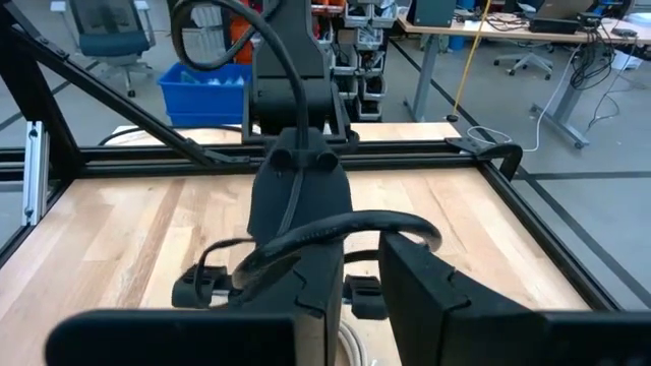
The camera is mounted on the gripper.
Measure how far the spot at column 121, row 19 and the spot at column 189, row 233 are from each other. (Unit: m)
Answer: 3.222 m.
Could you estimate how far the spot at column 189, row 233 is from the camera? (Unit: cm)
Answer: 46.4 cm.
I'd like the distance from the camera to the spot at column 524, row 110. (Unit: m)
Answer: 2.959 m.
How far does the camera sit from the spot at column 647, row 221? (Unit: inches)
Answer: 71.9 in.
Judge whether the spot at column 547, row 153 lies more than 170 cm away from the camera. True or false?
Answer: True.
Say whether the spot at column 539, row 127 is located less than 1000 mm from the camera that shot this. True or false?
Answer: False.
